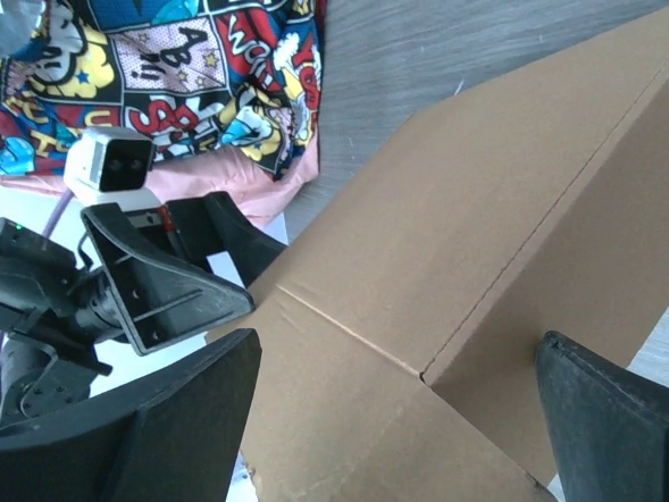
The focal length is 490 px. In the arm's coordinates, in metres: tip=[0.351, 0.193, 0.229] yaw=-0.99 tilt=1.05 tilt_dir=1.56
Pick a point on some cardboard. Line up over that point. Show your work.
Cardboard: at (524, 222)
Spot straight below the gripper: (420, 329)
Gap right in the image ≈ 0.006 m
Gap up in the image ≈ 0.029 m
Image right, in the arm's axes = (cos(yaw), sin(yaw)) = (cos(-0.99), sin(-0.99)) = (0.549, -0.836)
Image up, in the arm's axes = (-sin(yaw), cos(yaw)) = (0.836, 0.549)
Move = gap right × image right + gap up × image up = 0.006 × (0.549, -0.836) + 0.029 × (0.836, 0.549) = (0.028, 0.011) m
Goal = tip + move = (0.351, 0.193) + (0.028, 0.011) = (0.379, 0.204) m
Distance to move = √(0.028² + 0.011²) = 0.030 m
Lined up to begin with (within 0.02 m)? 0.030 ≥ 0.02, so no
